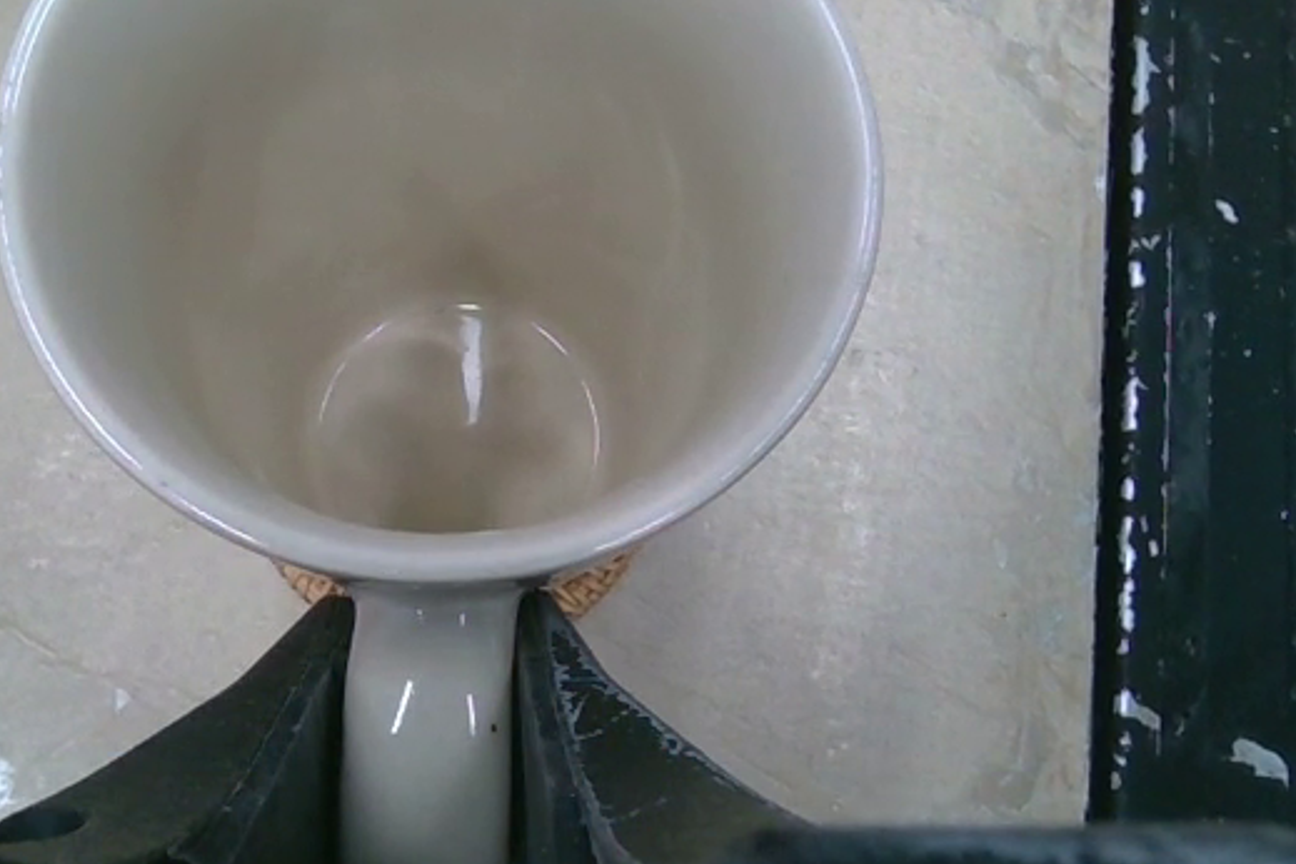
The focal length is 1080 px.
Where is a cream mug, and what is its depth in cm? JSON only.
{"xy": [433, 151], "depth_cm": 16.2}
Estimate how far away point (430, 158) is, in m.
0.16
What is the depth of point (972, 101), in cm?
28.7
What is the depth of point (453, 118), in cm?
15.7
